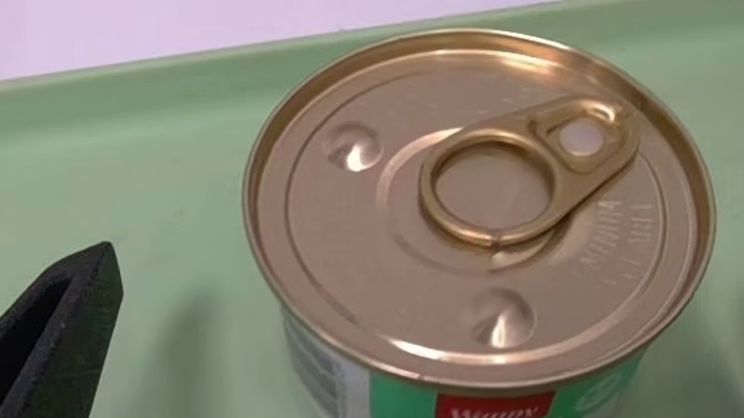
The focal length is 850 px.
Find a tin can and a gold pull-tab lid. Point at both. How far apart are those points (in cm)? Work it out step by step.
Tin can: at (479, 197), depth ≈ 12.4 cm
Gold pull-tab lid: at (572, 135), depth ≈ 12.8 cm
Difference across the image ≈ 1.8 cm
Depth difference = 12.8 - 12.4 = 0.4 cm
Distance = √(difference across the image² + depth difference²) = √(1.8² + 0.4²) = 1.8 cm
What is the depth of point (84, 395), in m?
0.107
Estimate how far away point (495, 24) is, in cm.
18.2
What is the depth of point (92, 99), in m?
0.174
